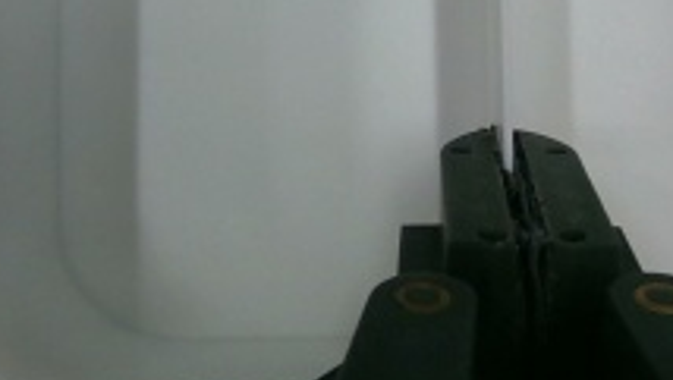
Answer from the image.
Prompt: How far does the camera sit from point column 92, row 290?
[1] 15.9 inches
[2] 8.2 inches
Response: 2

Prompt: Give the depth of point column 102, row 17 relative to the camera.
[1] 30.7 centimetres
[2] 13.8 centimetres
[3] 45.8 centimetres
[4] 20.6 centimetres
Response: 4

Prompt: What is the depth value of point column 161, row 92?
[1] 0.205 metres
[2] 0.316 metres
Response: 1

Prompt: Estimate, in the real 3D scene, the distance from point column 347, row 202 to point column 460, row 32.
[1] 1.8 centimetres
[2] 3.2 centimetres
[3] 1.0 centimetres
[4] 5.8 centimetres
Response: 4

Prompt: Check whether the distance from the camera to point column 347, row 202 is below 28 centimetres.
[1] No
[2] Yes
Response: 2

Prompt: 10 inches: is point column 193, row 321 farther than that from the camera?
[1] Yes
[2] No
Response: 2

